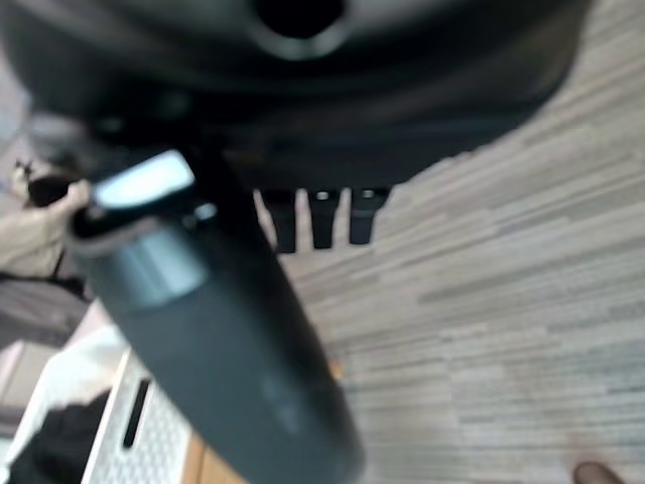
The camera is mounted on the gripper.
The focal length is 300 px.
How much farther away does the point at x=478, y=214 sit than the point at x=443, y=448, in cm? 18.6 centimetres
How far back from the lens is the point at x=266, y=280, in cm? 7.2 centimetres
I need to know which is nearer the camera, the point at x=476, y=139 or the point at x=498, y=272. the point at x=476, y=139
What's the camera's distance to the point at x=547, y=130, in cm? 81.3 centimetres
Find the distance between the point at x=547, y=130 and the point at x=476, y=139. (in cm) 99.4 centimetres
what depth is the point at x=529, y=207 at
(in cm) 75.5 centimetres
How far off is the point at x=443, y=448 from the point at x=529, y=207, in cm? 59.9 centimetres
